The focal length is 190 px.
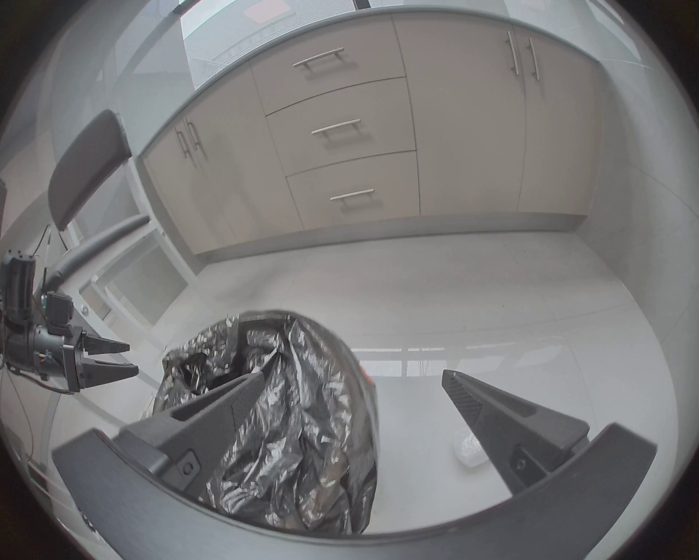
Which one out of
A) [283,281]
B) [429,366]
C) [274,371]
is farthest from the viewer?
[283,281]

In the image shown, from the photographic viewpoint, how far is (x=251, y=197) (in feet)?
2.21

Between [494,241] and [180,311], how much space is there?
1.42m

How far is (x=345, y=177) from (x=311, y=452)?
0.67 m

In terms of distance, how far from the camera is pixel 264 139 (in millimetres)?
516

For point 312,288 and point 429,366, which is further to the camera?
point 312,288

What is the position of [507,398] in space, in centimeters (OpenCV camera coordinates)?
(6.0, 4.5, 5.1)

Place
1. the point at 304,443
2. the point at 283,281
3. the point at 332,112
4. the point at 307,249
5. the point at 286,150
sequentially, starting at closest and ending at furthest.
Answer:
the point at 304,443 < the point at 332,112 < the point at 286,150 < the point at 283,281 < the point at 307,249

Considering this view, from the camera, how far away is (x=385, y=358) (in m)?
0.39

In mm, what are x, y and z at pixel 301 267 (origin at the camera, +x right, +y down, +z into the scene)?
(-192, -52, 750)

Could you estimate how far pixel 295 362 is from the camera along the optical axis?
0.15 metres

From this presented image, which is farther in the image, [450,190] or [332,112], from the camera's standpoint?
[450,190]

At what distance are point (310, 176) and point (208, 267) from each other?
0.90m

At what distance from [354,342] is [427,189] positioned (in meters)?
0.53

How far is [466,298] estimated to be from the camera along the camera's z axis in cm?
45.8

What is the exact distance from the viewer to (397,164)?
0.53 m

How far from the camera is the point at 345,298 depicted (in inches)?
22.20

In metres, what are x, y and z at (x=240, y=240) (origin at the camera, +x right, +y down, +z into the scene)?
(-0.527, -0.193, 0.826)

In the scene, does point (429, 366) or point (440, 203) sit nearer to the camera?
point (429, 366)

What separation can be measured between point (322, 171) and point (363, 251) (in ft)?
1.09

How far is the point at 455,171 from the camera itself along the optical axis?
500 millimetres

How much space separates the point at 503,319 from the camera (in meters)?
0.38

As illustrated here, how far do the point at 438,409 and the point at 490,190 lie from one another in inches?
26.18
